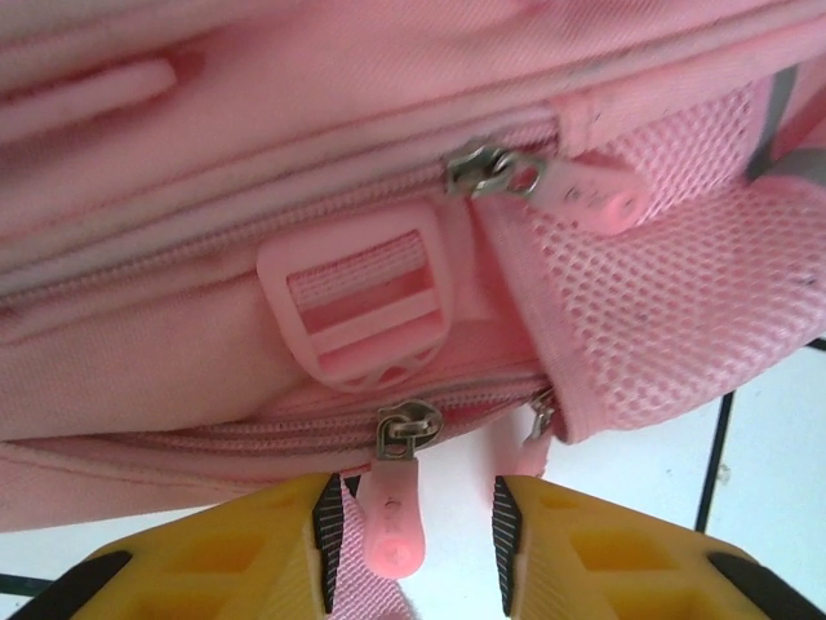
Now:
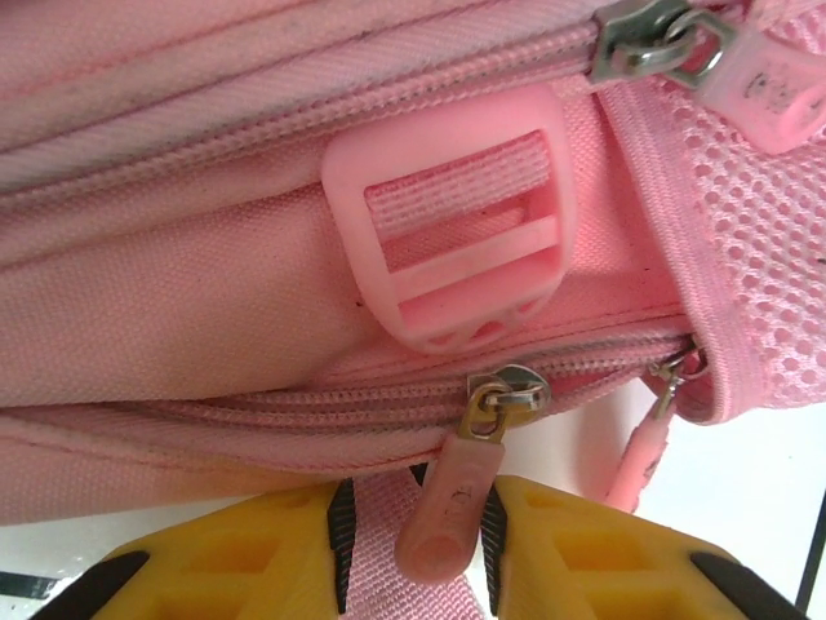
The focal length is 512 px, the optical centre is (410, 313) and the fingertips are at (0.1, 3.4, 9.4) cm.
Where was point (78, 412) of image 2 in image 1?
[75, 442]
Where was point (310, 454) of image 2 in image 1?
[257, 471]
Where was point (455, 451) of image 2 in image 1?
[380, 467]
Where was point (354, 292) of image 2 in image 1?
[284, 349]
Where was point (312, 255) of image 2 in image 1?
[253, 321]
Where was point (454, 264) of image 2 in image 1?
[359, 326]
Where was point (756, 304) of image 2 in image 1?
[592, 351]
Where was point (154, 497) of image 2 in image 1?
[133, 507]
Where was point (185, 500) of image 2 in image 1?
[157, 510]
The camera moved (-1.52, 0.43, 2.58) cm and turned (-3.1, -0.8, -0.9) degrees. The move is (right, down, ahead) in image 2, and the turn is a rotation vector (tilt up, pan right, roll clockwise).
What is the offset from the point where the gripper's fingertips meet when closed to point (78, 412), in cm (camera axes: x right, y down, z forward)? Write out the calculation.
Same point in image 1: (75, 442)
Lens distortion: small
Corrected for the turn = (75, 442) rotated by (3.1, 0.8, 0.9) degrees = (87, 407)
Disparity in x = 87 − 78 = 9 px, too small to triangulate
Depth by eye ≈ 7.5 cm
Right of the camera = (x − centre x) × depth ÷ focal length = (78 − 410) × 7.5 ÷ 512 = -4.9 cm
Down from the camera = (y − centre y) × depth ÷ focal length = (412 − 313) × 7.5 ÷ 512 = 1.5 cm
From the fingertips = (right, down, depth) − fingertips = (-4.9, 1.5, 7.5) − (0.1, 3.4, 9.4) = (-5.0, -1.9, -1.9) cm
Between the fingers? no
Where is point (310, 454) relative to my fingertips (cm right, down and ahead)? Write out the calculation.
Same point in image 1: (257, 471)
Lens distortion: small
Corrected for the turn = (257, 471) rotated by (3.1, 0.8, 0.9) degrees = (265, 438)
Disparity in x = 265 − 310 = -45 px
Pixels from centre = 265 − 410 = -145 px
Depth = (focal length × move right − pixels from centre × move ahead) ÷ disparity = (512 × (-1.52) − (-145) × 2.58) ÷ (-45) = (-778.24 − (-374.1)) ÷ (-45) = -404.14 ÷ (-45) = 9.0 cm
Right of the camera = (x − centre x) × depth ÷ focal length = (310 − 410) × 9.0 ÷ 512 = -1.8 cm
Down from the camera = (y − centre y) × depth ÷ focal length = (454 − 313) × 9.0 ÷ 512 = 2.5 cm
From the fingertips = (right, down, depth) − fingertips = (-1.8, 2.5, 9.0) − (0.1, 3.4, 9.4) = (-1.9, -0.9, -0.4) cm
Between the fingers? maybe
